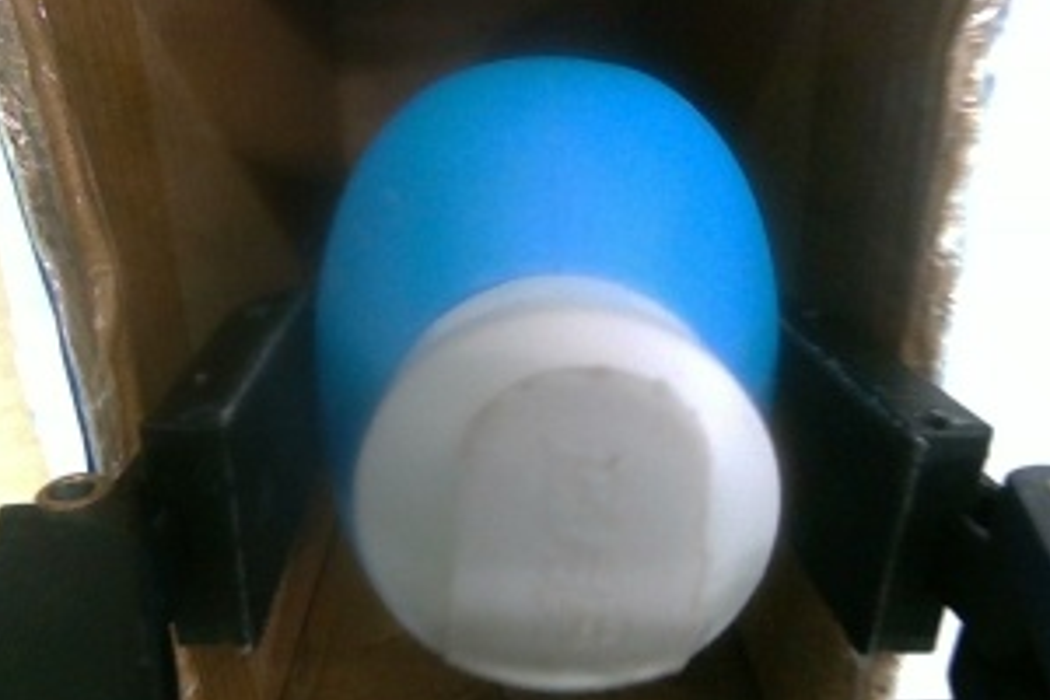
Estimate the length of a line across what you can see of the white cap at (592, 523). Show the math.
True size: about 3.7 cm
Endpoints: (418, 349), (710, 641)
Apparent size = sqrt((710 - 418)^2 + (641 - 349)^2) = 413 px
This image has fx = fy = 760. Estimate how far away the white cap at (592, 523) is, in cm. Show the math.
Distance = focal length * true size / apparent size = 760 * 3.7 / 413 = 6.8 cm
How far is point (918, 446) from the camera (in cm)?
6.7
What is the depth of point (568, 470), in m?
0.065
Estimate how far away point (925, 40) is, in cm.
7.7
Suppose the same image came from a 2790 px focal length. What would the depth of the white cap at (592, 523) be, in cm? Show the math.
Distance = focal length * true size / apparent size = 2790 * 3.7 / 413 = 25.0 cm
